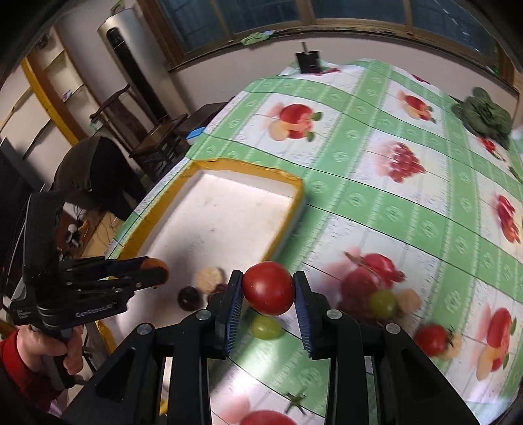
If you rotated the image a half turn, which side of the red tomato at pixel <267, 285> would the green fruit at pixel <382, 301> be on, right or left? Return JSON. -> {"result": "left"}
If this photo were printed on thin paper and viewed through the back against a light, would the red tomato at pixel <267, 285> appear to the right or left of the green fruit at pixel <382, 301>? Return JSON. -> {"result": "right"}
